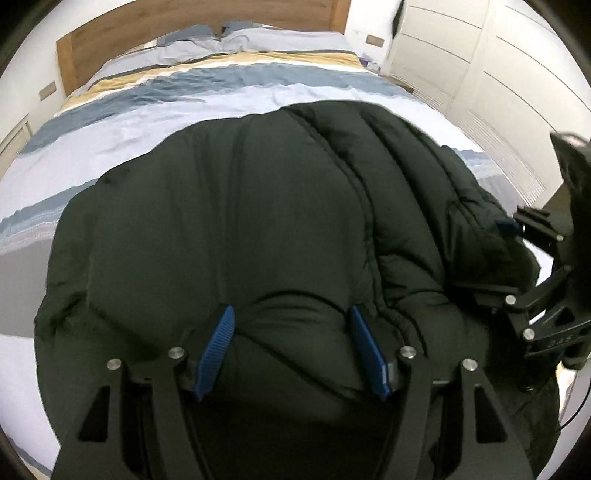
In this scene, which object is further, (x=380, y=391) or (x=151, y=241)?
(x=151, y=241)

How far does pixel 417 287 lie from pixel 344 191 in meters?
0.070

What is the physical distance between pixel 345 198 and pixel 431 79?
158.6 cm

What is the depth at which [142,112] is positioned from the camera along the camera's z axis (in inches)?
14.26

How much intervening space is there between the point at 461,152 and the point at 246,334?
2.011ft

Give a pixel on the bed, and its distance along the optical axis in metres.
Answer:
[184, 99], 0.399 metres

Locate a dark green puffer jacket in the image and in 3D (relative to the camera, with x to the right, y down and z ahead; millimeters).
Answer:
[266, 220], at (-15, -14, 119)

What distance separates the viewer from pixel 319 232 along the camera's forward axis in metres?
0.118

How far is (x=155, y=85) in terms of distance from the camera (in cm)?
46.7

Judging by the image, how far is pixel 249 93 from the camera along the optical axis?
0.429 m

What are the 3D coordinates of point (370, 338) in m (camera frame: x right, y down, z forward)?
(0.032, 0.038, 0.085)

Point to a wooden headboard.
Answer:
(207,14)

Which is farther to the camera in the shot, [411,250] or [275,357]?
[411,250]

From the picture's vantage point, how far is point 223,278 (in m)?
0.115

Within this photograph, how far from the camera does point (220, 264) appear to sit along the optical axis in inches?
4.59

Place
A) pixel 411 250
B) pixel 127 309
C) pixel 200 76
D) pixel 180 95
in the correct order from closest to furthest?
pixel 127 309 → pixel 411 250 → pixel 180 95 → pixel 200 76

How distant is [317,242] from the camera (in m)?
0.117

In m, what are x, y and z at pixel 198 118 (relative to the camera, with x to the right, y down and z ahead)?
(-0.178, -0.239, 0.346)

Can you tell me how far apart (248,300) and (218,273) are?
2.2 centimetres

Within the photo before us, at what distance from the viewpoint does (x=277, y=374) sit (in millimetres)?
88
